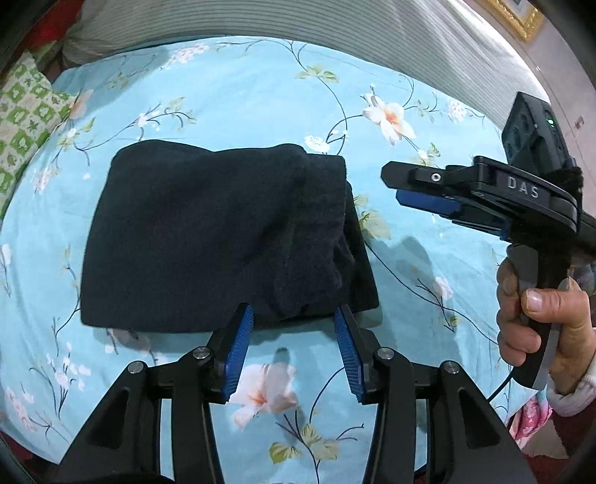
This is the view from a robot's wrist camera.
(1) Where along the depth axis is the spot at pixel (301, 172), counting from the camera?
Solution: approximately 15 centimetres
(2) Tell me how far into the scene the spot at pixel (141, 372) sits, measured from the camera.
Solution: approximately 6 centimetres
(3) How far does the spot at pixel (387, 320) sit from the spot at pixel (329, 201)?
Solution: approximately 14 centimetres
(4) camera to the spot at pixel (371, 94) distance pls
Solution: approximately 31 centimetres
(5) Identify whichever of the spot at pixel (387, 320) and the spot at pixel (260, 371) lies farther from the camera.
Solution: the spot at pixel (387, 320)
